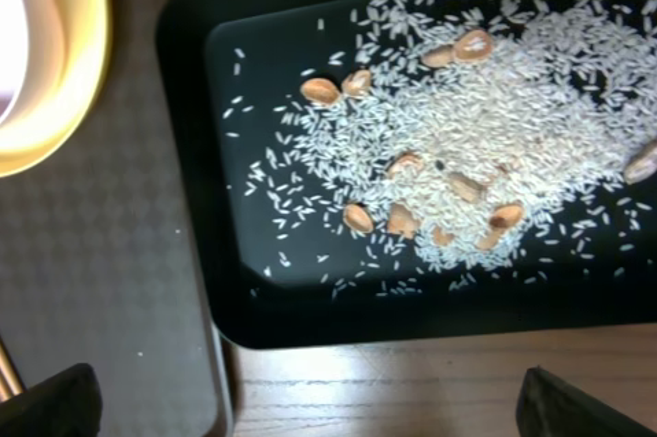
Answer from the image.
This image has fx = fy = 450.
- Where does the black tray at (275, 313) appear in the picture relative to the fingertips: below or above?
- above
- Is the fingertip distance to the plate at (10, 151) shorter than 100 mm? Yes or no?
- no
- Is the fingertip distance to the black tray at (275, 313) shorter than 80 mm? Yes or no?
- no
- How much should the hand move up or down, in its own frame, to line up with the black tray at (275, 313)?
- down by 82 mm
